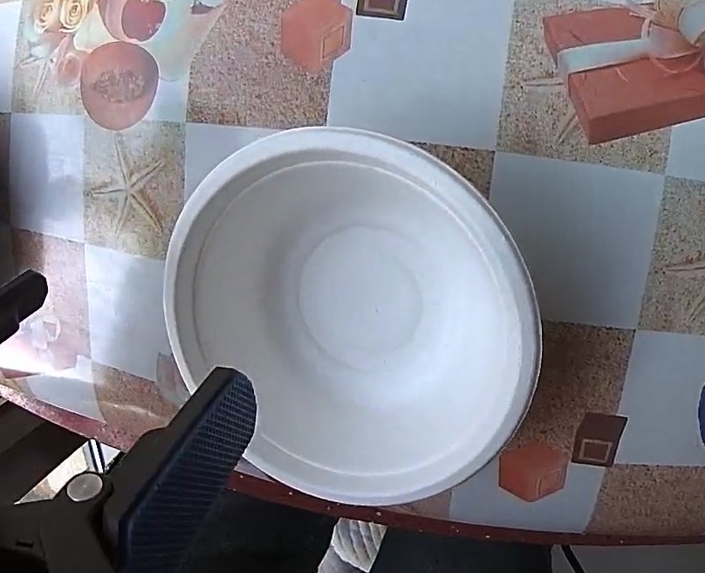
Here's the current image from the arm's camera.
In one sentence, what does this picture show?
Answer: A gripper is at the rim of an empty white bowl on a table with a patterned, checked covering.
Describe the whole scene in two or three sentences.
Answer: An empty white bowl sits near the edge of a table with a checked covering printed with starfish, gift boxes and roses. The dark jaws of a gripper reach in from the left, one of them overlapping the bowl's rim. A sliver of something blue shows at the right edge.
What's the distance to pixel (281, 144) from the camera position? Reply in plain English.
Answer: Looking through the camera, pixel (281, 144) is about 0.158 m away.
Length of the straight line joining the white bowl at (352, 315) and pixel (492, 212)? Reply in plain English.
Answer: A straight line from the white bowl at (352, 315) to pixel (492, 212) would be 0.089 m long.
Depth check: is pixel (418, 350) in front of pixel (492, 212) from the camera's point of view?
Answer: no
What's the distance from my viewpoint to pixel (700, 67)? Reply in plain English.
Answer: The z-distance from the camera to pixel (700, 67) is 0.153 m.
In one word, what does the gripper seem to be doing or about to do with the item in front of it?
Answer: Grasping
